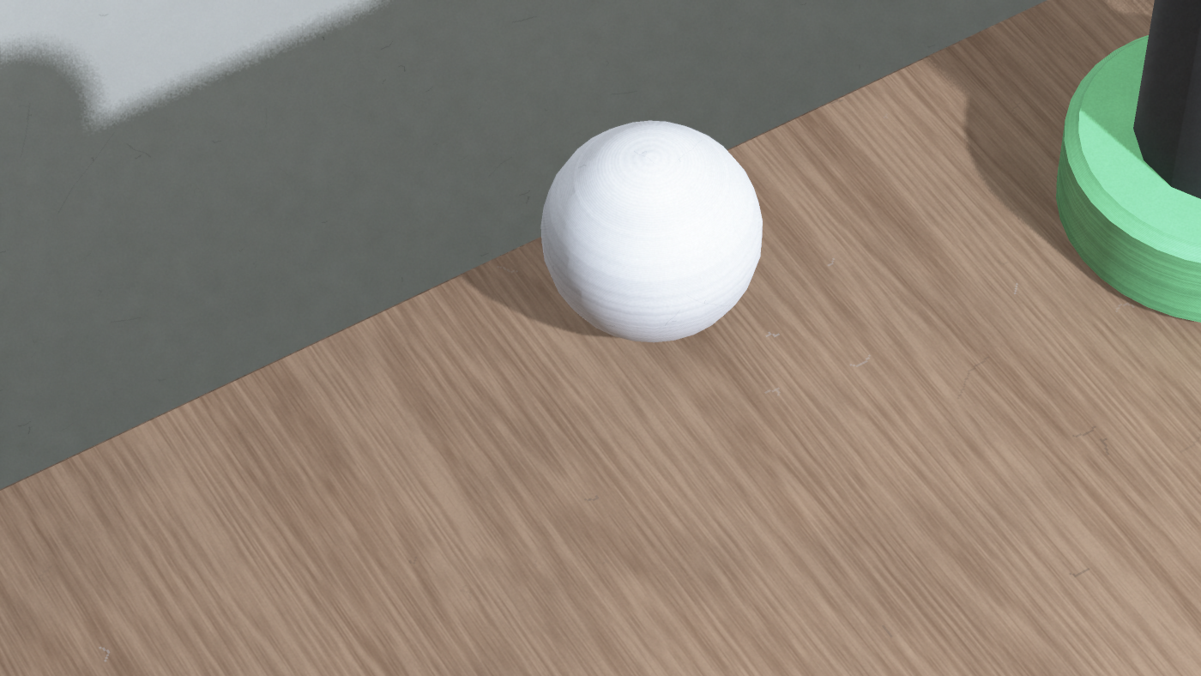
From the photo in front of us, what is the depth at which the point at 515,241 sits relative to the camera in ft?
5.229

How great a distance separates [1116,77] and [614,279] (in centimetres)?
18.0

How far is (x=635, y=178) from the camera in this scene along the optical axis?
3.098 ft

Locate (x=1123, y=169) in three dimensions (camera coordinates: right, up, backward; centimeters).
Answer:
(15.9, 5.1, -98.4)

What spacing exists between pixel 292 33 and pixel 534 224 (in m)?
0.228

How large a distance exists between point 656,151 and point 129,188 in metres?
0.517

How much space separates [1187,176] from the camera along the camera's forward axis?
0.972 metres

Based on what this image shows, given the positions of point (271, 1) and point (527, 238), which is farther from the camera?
point (527, 238)

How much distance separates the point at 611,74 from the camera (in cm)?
154.3

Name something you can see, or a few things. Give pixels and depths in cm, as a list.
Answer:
- ball (651, 232): 94.0 cm

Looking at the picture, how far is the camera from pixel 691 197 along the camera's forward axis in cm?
94.4

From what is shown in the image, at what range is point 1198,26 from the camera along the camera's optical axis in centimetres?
92.6

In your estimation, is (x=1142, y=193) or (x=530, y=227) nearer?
(x=1142, y=193)

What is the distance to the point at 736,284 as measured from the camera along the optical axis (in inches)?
37.75

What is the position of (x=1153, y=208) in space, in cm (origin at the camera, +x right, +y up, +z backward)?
(16.7, 3.9, -97.4)

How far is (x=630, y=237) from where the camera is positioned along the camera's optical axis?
3.088 ft

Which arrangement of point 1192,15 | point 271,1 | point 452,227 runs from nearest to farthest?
point 1192,15 → point 271,1 → point 452,227

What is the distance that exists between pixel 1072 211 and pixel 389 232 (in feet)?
1.939
